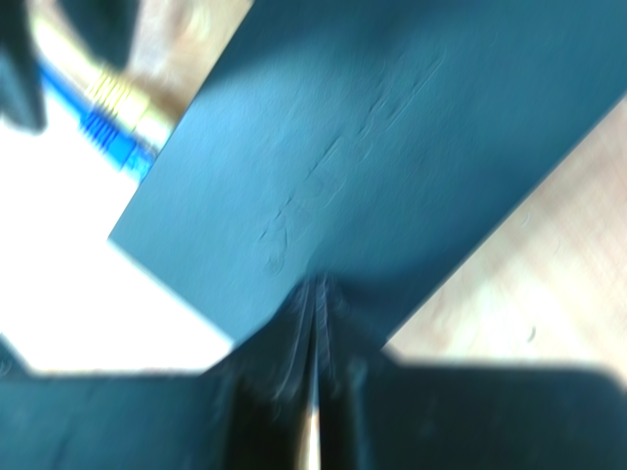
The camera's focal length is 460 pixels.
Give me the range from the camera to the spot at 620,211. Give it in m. 0.15 m
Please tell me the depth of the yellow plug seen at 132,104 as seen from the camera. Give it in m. 0.16 m
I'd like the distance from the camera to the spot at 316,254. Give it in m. 0.15 m
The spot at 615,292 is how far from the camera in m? 0.16 m
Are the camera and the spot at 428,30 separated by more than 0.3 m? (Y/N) N
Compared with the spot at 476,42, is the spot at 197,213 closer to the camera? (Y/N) N
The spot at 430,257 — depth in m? 0.14 m
